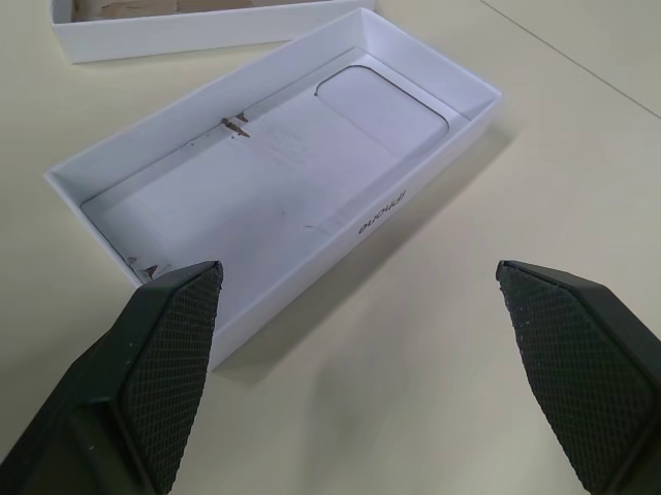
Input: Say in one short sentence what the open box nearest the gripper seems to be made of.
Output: It seems to be made of white cardboard.
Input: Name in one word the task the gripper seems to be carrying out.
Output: Grasping
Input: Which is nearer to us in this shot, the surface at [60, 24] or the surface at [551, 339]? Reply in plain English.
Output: The surface at [551, 339] is nearer.
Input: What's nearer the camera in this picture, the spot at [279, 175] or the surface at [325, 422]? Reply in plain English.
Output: The surface at [325, 422] is nearer the lens.
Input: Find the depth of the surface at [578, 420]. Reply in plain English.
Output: I'd estimate 7.0cm.
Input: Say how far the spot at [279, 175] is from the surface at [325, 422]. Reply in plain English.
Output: About 11.1cm apart.
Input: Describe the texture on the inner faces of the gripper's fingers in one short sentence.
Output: The inner faces have a fine, grid-like texture.
